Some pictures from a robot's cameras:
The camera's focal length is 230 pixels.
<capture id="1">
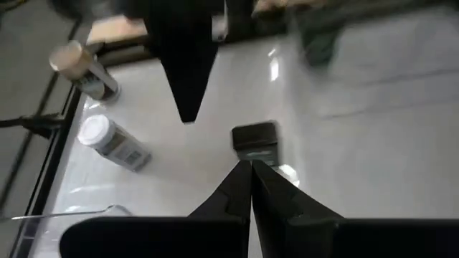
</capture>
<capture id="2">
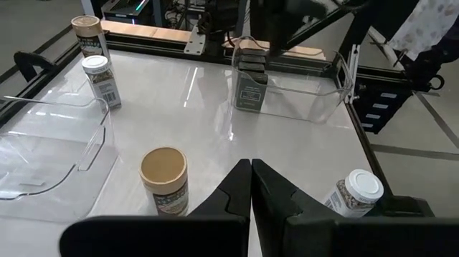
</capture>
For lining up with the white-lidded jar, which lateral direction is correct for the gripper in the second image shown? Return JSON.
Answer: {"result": "right"}
